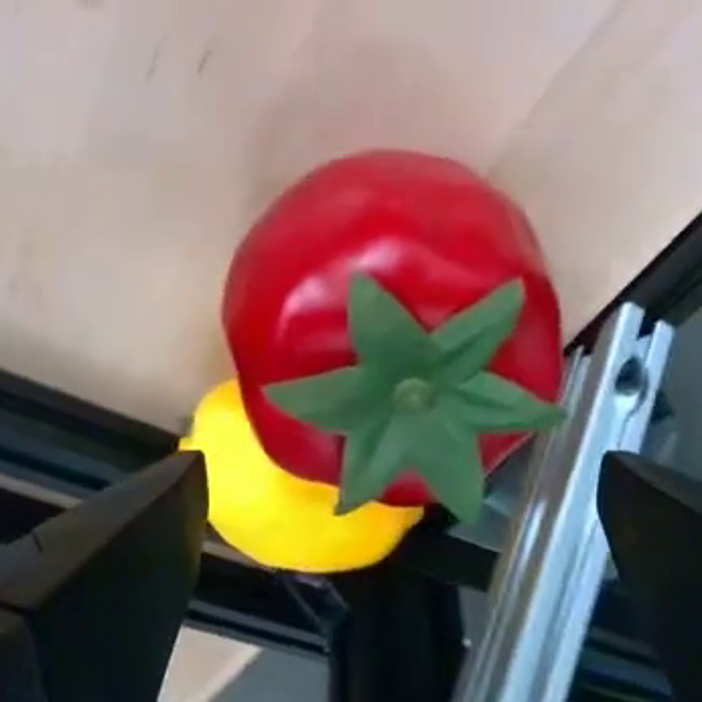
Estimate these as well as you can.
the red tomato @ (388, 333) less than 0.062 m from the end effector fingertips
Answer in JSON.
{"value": true}

